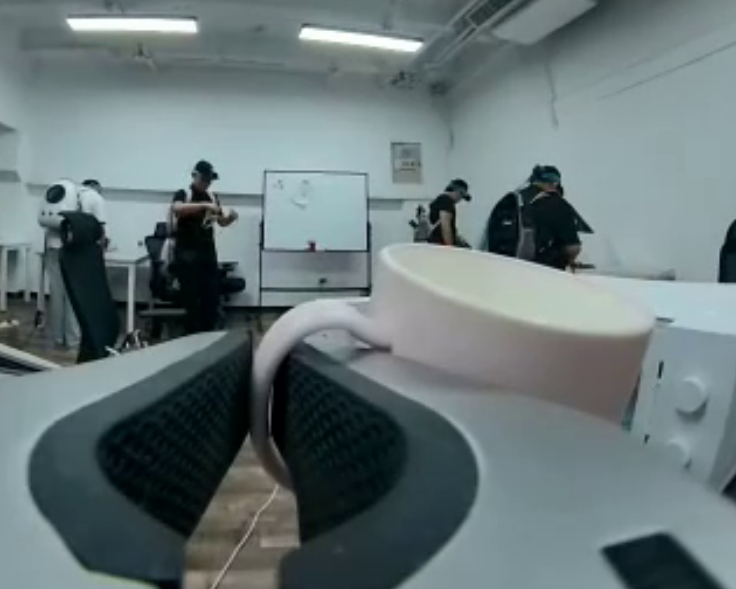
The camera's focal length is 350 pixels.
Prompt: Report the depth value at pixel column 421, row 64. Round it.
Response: Somewhere near 13ft.

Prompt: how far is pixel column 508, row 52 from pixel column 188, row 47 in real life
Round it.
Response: Around 12ft.

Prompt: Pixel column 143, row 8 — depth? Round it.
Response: Its depth is about 7ft.

